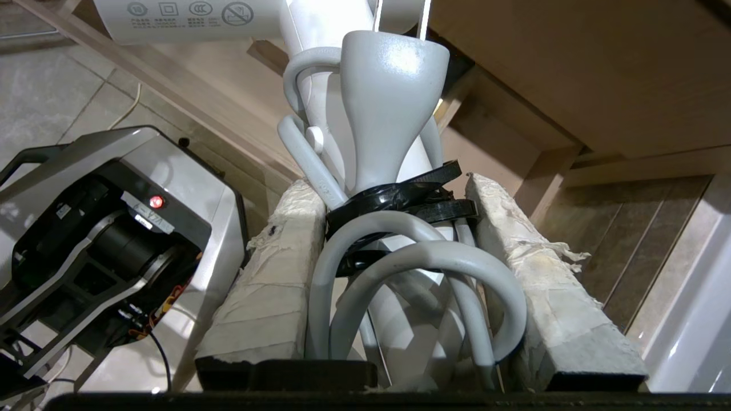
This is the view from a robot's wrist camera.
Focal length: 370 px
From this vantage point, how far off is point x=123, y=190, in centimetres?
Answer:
75.5 centimetres
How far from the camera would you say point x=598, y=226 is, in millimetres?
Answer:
707 millimetres
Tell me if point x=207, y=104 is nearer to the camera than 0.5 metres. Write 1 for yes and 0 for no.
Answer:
0
